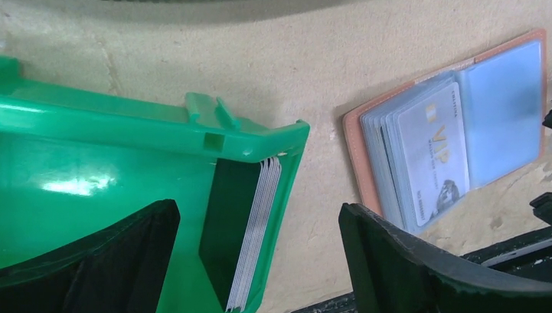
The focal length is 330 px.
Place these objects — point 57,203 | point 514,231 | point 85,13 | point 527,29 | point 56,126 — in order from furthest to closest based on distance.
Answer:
point 514,231, point 527,29, point 57,203, point 85,13, point 56,126

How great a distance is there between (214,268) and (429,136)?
154mm

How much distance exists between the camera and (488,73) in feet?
0.695

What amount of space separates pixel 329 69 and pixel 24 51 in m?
0.159

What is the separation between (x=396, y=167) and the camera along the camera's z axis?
20.6 cm

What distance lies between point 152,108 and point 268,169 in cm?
6.9

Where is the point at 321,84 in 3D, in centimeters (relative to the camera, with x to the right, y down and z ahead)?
(2.8, -4.4, 20.1)

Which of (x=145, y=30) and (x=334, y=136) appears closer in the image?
(x=145, y=30)

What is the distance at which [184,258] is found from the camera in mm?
209

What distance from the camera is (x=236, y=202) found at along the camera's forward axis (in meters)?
0.168

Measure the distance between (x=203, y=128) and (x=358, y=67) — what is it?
0.126m

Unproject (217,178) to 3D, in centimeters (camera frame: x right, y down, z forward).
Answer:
(-3.4, 1.3, 19.4)

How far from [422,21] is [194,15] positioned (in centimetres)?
13.9

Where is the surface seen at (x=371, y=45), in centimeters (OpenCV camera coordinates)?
(5.9, -6.8, 20.1)

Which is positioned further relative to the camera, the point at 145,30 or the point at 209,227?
the point at 209,227

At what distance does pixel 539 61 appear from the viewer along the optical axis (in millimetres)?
218

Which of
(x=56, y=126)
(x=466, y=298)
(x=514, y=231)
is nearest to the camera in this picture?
(x=466, y=298)

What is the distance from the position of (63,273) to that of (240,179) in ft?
0.329

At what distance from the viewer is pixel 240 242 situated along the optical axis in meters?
0.160

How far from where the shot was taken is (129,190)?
0.190m

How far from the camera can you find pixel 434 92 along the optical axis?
202 mm

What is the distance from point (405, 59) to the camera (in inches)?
8.28
